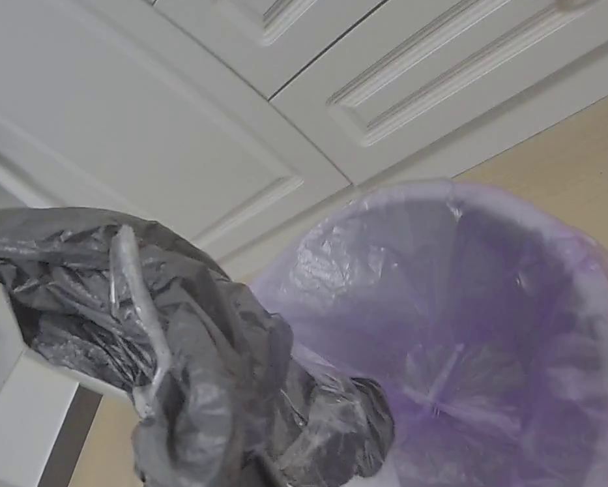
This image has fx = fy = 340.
Q1. Is pixel (379,163) or is pixel (313,100) the farther one from the camera?
A1. pixel (379,163)

Q2. Straight-line distance, pixel (298,50) to pixel (379,163), in inches?
A2. 7.4 in

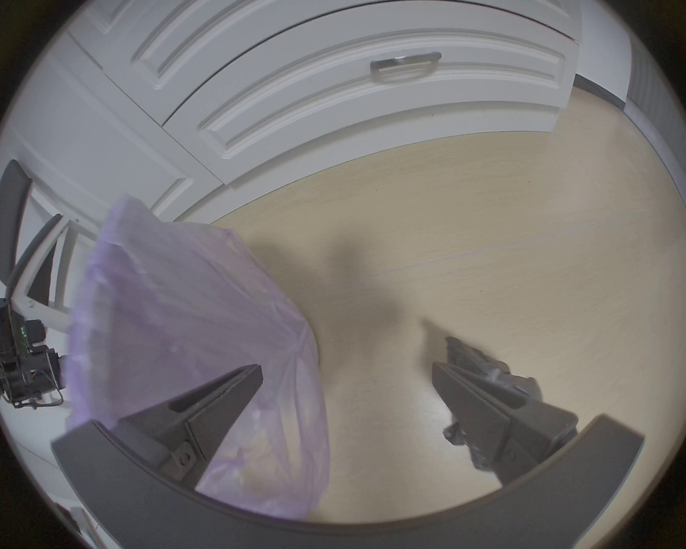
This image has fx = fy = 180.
Q3. Is pixel (242,223) or is pixel (334,377) the farther one from the camera?
A3. pixel (242,223)

Q4. Straight-line distance, pixel (305,123) to pixel (242,223), in inches?
A4. 10.3 in

